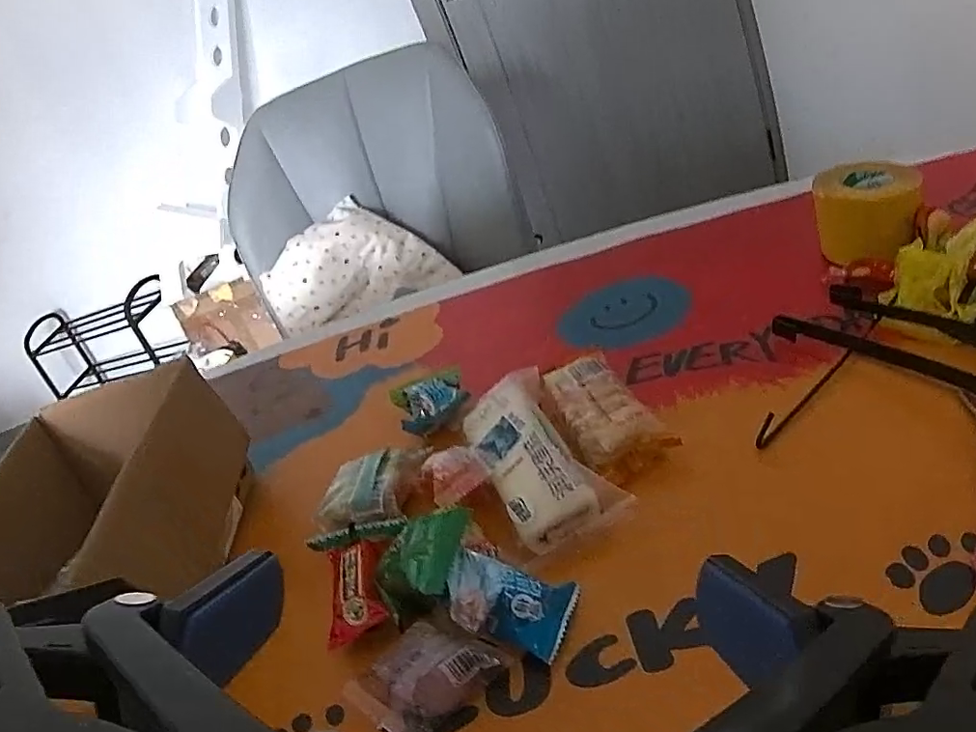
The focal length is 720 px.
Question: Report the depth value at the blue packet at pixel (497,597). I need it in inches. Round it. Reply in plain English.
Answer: In this image, the depth of the blue packet at pixel (497,597) is roughly 11 in.

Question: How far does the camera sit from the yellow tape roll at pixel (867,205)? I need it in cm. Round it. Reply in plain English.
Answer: The estimated depth of the yellow tape roll at pixel (867,205) from the camera is 40 cm.

